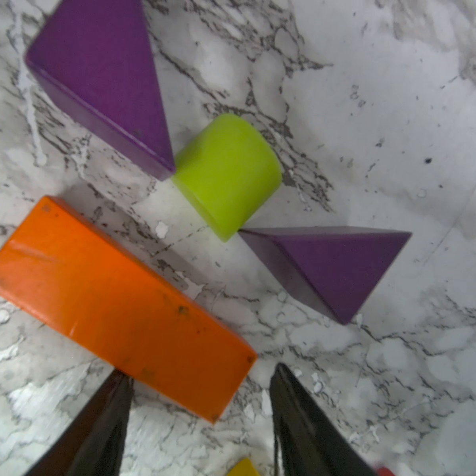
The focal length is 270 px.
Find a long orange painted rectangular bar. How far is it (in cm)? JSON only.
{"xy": [60, 268], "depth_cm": 7.8}
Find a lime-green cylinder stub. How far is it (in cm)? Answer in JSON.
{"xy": [227, 177], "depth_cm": 8.7}
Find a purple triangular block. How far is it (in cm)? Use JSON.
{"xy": [89, 60], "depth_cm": 6.3}
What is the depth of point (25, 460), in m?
0.093
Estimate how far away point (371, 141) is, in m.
0.123
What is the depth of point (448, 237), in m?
0.141
